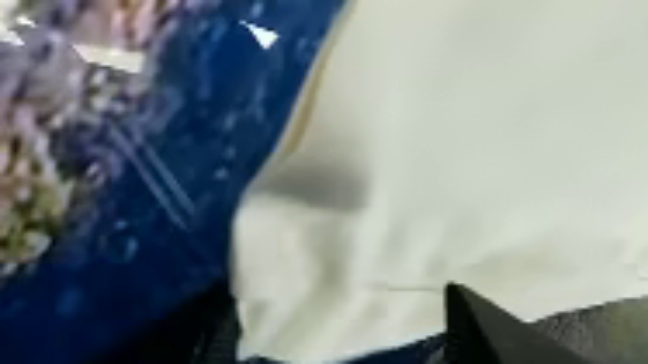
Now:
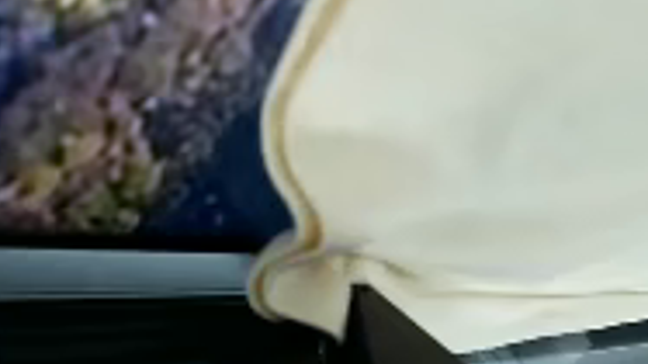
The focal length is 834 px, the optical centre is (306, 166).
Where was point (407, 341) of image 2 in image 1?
on the gripper
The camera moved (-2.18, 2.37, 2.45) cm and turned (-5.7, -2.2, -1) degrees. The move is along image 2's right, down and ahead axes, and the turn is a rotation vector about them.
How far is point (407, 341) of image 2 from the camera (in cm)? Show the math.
In image 1: it moves with the camera, so can't triangulate
Depth by eye: about 14.1 cm
